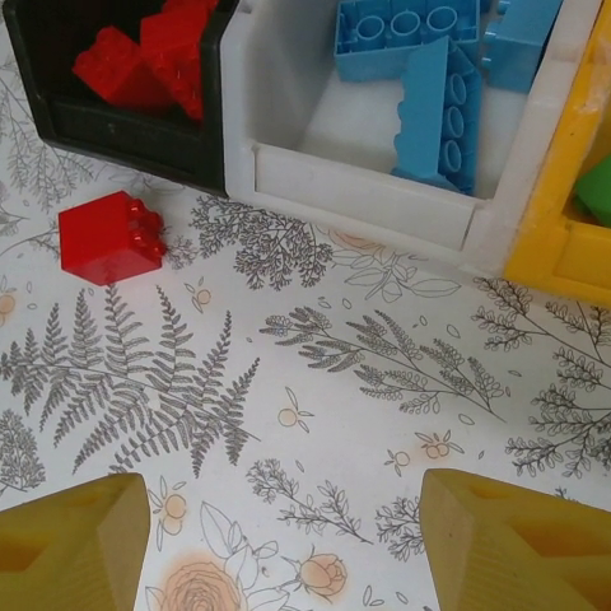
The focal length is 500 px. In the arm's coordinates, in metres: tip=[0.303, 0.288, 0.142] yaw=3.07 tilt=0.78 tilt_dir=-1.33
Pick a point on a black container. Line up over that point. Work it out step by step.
Black container: at (124, 127)
Going straight down, the gripper lands at: (370, 472)
Gap right in the picture ≈ -0.100 m
Gap up in the picture ≈ 0.158 m
Picture right, in the arm's axes = (cos(yaw), sin(yaw)) = (cos(3.07), sin(3.07)) = (-0.997, 0.072)
Picture up, in the arm's axes = (-sin(yaw), cos(yaw)) = (-0.072, -0.997)
Move = gap right · picture right + gap up · picture up = -0.100 · (-0.997, 0.072) + 0.158 · (-0.072, -0.997) = (0.088, -0.165) m
New position = tip + move = (0.303, 0.288) + (0.088, -0.165) = (0.391, 0.123) m
Distance to move = √(0.088² + (-0.165)²) = 0.187 m
Lined up already (within 0.02 m)? 0.187 ≥ 0.02, so no
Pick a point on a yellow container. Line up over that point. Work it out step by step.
Yellow container: at (593, 256)
Going straight down, the gripper lands at: (370, 472)
Gap right in the picture ≈ 0.084 m
Gap up in the picture ≈ 0.069 m
Picture right, in the arm's axes = (cos(yaw), sin(yaw)) = (cos(3.07), sin(3.07)) = (-0.997, 0.072)
Picture up, in the arm's axes = (-sin(yaw), cos(yaw)) = (-0.072, -0.997)
Move = gap right · picture right + gap up · picture up = 0.084 · (-0.997, 0.072) + 0.069 · (-0.072, -0.997) = (-0.089, -0.063) m
New position = tip + move = (0.303, 0.288) + (-0.089, -0.063) = (0.214, 0.225) m
Distance to move = √((-0.089)² + (-0.063)²) = 0.109 m
Lined up already (within 0.02 m)? 0.109 ≥ 0.02, so no
